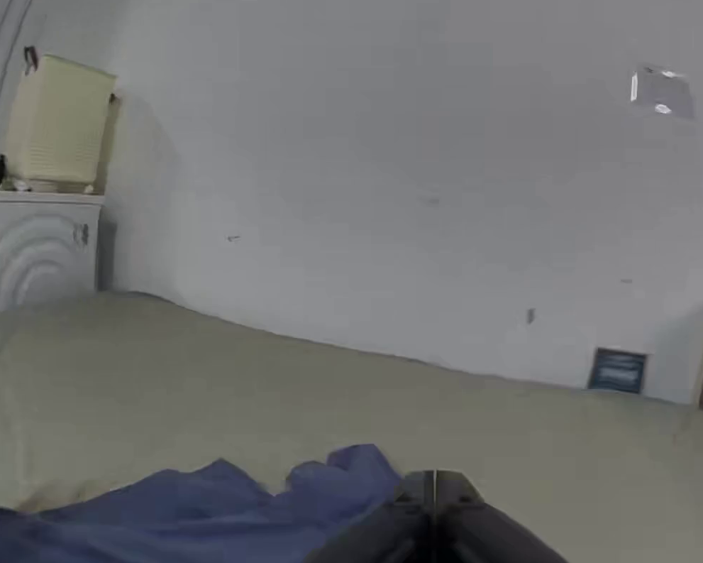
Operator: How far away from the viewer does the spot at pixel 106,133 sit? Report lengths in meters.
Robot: 1.475 m
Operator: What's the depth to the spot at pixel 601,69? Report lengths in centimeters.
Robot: 95.2 cm
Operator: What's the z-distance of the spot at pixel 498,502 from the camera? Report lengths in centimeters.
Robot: 46.9 cm
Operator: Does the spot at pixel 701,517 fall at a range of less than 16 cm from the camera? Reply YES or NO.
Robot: NO
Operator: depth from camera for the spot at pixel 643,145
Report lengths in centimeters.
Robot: 93.3 cm
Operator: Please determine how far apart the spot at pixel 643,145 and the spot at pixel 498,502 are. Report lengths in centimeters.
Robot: 108.3 cm
